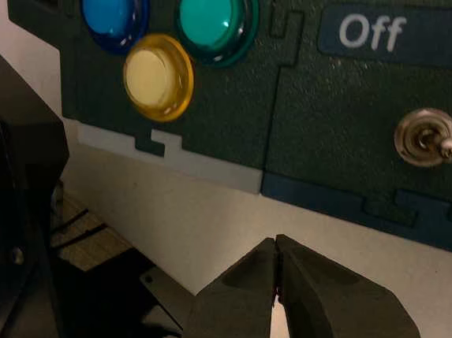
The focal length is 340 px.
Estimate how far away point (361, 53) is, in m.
0.098
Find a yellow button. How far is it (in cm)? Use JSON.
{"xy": [157, 76], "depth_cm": 12.3}
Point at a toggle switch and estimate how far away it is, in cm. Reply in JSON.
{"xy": [427, 142], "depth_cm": 9.1}
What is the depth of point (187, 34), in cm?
11.3
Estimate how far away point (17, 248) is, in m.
0.164
